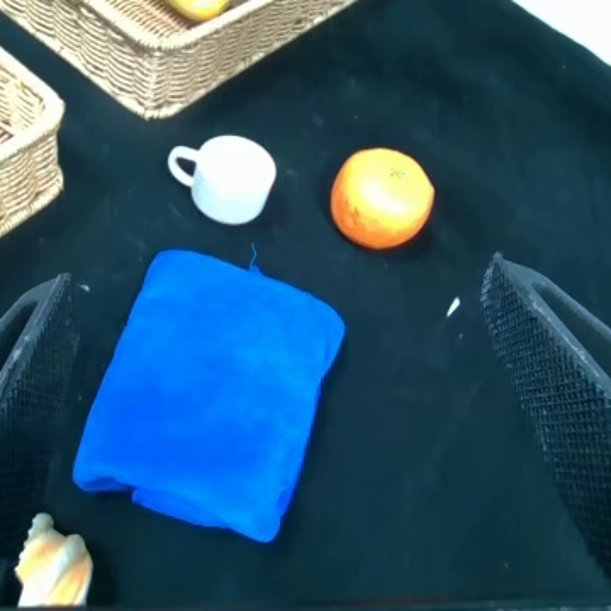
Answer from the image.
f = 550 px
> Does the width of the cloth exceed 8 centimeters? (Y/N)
Y
